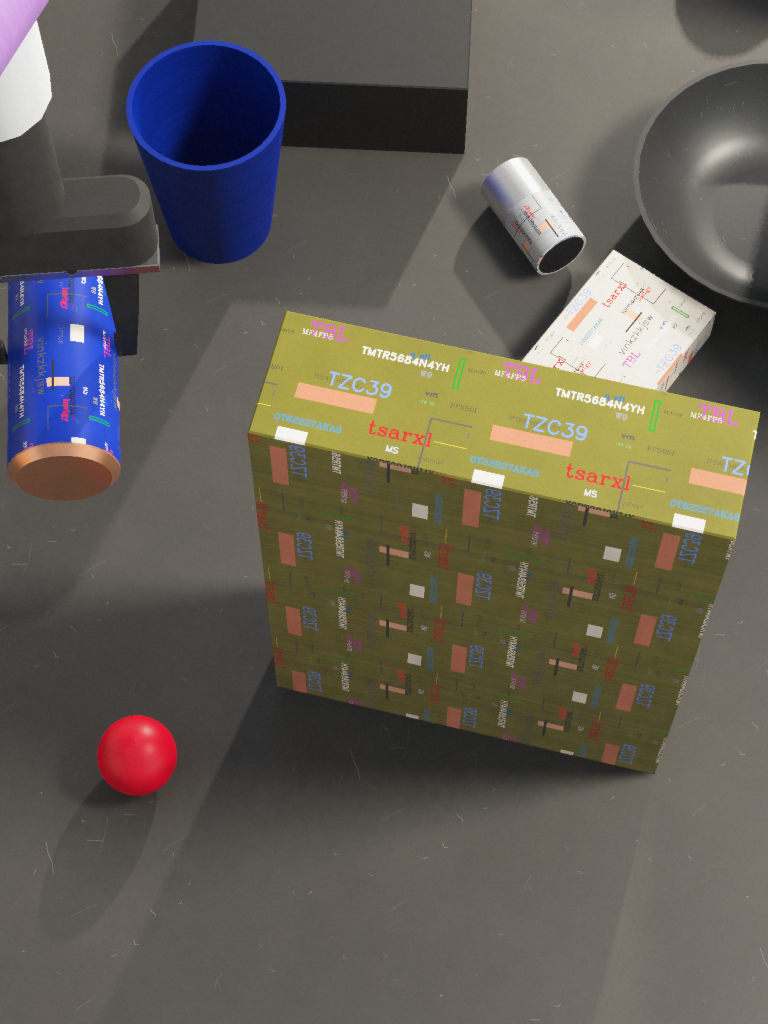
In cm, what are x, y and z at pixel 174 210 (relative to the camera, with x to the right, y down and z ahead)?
(-11.5, -16.6, 118.3)

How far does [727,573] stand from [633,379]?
0.117 m

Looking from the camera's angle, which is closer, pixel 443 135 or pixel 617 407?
pixel 617 407

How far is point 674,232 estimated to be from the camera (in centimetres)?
122.3

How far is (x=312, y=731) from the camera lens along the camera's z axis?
3.630ft

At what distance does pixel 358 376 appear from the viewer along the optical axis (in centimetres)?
87.7

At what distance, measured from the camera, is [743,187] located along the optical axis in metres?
1.250

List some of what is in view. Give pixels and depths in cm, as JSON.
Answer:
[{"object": "battery", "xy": [533, 216], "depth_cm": 120.8}, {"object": "ball", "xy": [137, 755], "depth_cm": 106.0}]

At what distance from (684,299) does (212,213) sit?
0.264 m

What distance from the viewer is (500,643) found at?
994 millimetres

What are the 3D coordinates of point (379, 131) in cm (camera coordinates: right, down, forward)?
(-0.3, -22.1, 124.8)

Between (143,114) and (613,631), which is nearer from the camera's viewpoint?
(613,631)

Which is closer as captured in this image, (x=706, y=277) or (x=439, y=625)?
(x=439, y=625)

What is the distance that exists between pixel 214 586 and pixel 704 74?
16.23 inches

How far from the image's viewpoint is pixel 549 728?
1.075 metres

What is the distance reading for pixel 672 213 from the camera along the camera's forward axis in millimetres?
1231

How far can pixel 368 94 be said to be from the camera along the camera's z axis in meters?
1.217

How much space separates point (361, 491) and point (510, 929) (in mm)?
284
